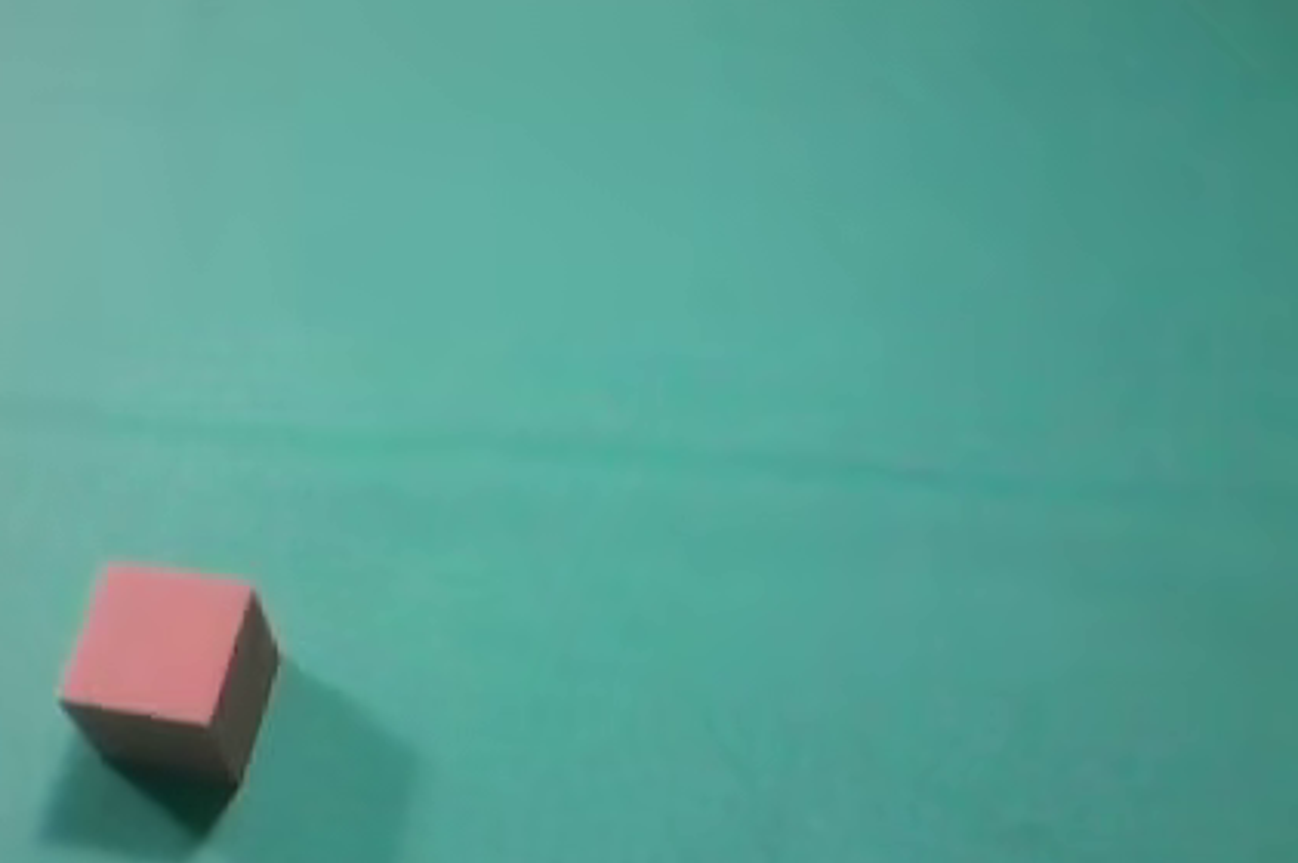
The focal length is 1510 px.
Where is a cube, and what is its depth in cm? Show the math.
Position in the image: (171, 673)
Edges: (142, 764), (202, 573)
Size in the image = sqrt((202 - 142)**2 + (764 - 573)**2) = 200 px
Actual size ~ 4.0 cm
Depth = focal length * actual size / size in the image = 1510 * 4.0 / 200 = 30.2 cm
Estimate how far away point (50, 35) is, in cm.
40.3
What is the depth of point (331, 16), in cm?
40.1
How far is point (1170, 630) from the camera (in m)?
0.307
